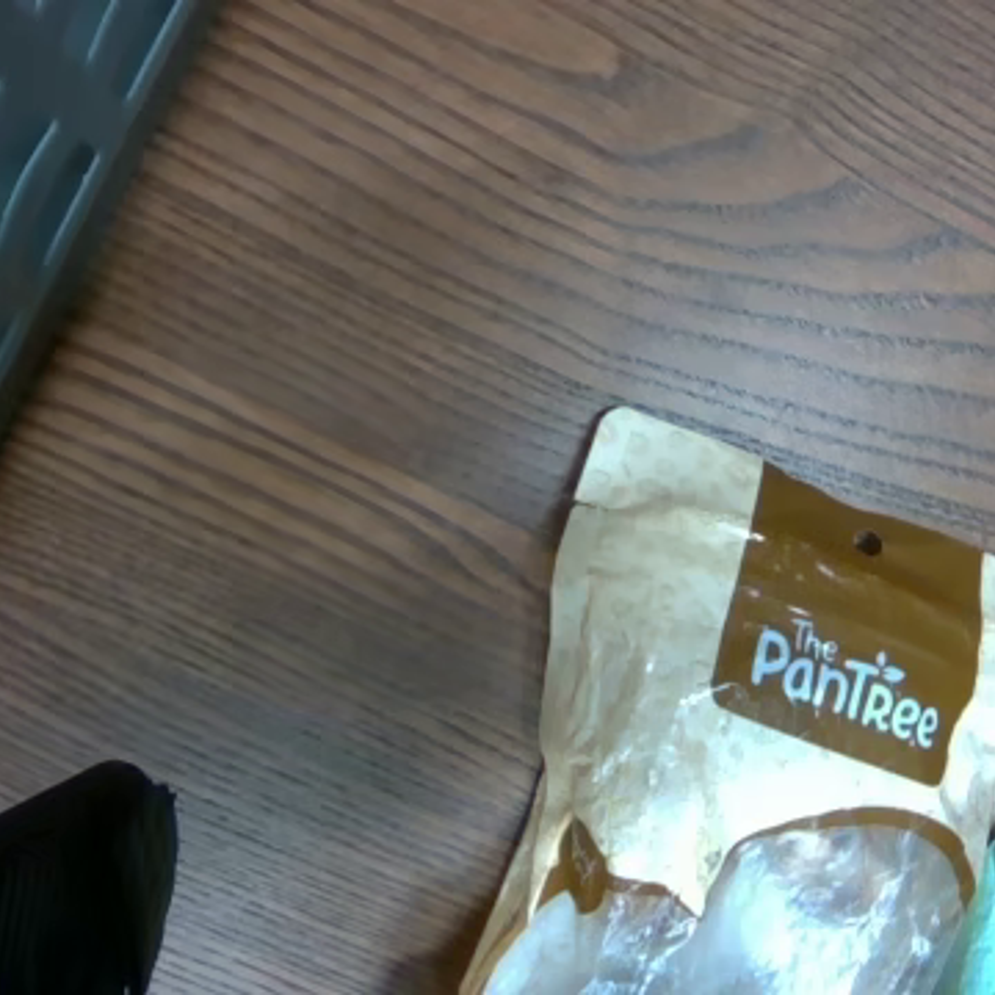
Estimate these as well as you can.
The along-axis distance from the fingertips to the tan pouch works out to 4.1in.
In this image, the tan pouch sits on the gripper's right.
